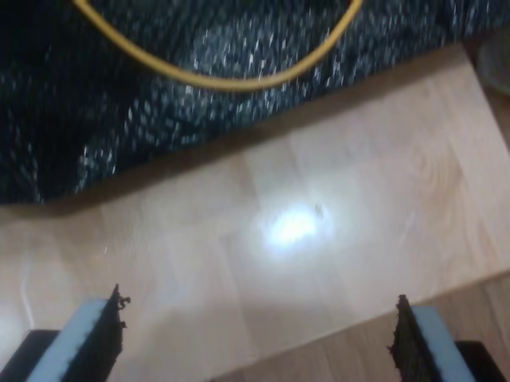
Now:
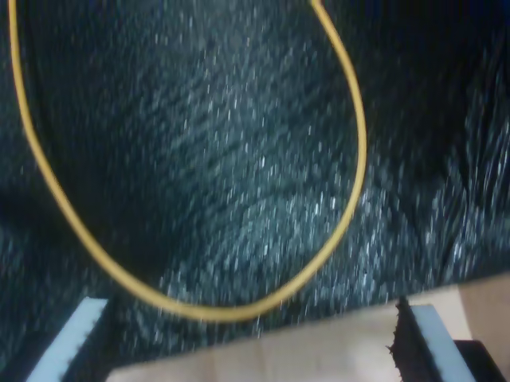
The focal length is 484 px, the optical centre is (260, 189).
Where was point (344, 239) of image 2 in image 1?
out of view
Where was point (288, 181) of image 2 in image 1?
out of view
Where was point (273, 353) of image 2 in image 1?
[308, 126]
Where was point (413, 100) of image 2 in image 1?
out of view
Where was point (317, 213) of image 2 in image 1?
out of view
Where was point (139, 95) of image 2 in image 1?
out of view
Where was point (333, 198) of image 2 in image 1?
out of view
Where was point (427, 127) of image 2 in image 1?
out of view
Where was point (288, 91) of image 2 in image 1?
out of view
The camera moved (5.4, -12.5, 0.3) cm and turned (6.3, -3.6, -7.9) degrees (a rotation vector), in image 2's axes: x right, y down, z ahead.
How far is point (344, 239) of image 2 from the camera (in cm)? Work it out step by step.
In image 1: out of view, so can't triangulate
Depth ~ 36.8 cm
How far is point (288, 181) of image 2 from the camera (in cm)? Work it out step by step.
In image 1: out of view, so can't triangulate
Depth ~ 38.0 cm
